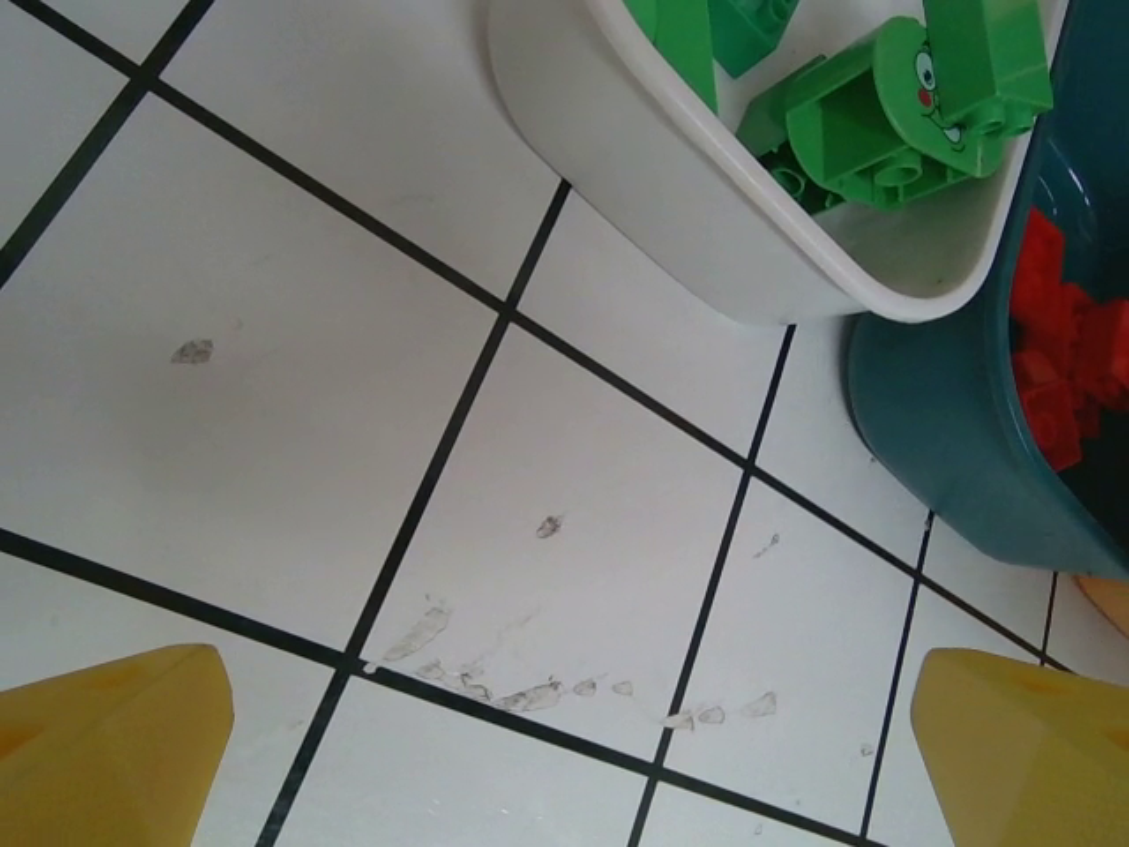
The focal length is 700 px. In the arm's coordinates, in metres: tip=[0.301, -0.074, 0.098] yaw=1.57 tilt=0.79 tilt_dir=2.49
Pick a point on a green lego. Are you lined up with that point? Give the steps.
Green lego: at (747, 30)
Spot straight below the gripper: (375, 611)
Gap right in the picture ≈ 0.106 m
Gap up in the picture ≈ 0.180 m
Picture right, in the arm's axes = (cos(yaw), sin(yaw)) = (cos(1.57), sin(1.57)) = (0.001, 1.000)
Picture up, in the arm's axes = (-sin(yaw), cos(yaw)) = (-1.000, 0.001)
Move = gap right * picture right + gap up * picture up = 0.106 * (0.001, 1.000) + 0.180 * (-1.000, 0.001) = (-0.180, 0.106) m
Target = tip + move = (0.301, -0.074) + (-0.180, 0.106) = (0.121, 0.032) m
Length of the move = sqrt((-0.180)^2 + 0.106^2) = 0.209 m
Lined up (within 0.02 m)? 0.209 >= 0.02, so no
